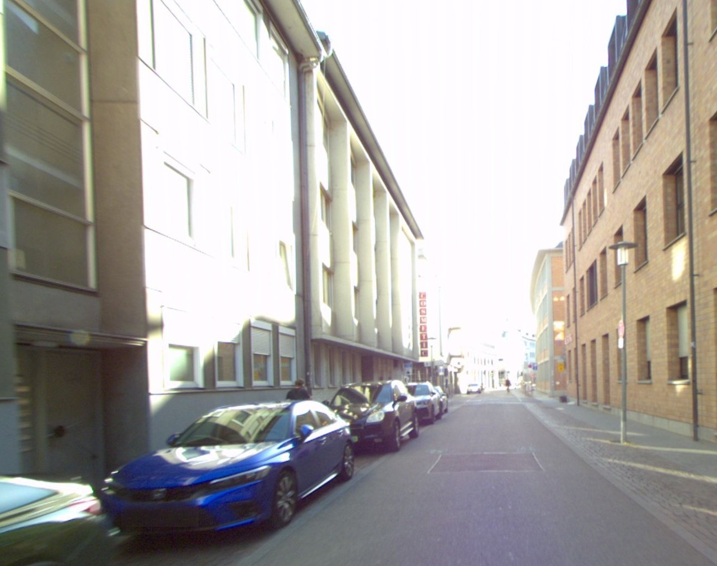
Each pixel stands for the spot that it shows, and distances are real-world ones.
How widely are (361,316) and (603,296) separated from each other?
11025mm

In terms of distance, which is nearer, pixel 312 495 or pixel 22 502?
pixel 22 502

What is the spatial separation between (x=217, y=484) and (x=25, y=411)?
3.66 meters

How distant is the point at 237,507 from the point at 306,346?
10.7m

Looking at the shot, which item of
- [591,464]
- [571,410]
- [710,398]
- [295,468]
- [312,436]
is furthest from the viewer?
[571,410]

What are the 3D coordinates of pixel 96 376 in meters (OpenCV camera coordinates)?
(-4.00, 1.58, 9.06)

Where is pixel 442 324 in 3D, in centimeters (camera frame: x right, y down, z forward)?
(803, 385, 4751)

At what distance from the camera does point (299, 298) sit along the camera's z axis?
1577 cm

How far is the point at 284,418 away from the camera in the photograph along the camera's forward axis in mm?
7065

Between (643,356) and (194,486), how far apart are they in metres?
14.8

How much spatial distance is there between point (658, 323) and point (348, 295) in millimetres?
11151

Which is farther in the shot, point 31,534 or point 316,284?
point 316,284

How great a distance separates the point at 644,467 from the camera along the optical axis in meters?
8.06

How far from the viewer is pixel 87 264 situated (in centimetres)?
939

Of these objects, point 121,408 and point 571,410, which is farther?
point 571,410

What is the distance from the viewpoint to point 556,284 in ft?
147

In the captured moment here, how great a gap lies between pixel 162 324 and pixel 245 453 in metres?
4.00

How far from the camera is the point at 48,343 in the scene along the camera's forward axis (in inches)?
293

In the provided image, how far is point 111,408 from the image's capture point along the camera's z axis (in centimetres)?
895

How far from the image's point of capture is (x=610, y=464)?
8460 mm

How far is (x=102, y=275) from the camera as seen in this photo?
9.36 m

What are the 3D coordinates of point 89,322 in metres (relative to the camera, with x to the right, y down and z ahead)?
(-4.06, 0.73, 9.20)

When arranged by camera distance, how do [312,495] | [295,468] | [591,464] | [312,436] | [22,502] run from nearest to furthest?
1. [22,502]
2. [295,468]
3. [312,495]
4. [312,436]
5. [591,464]
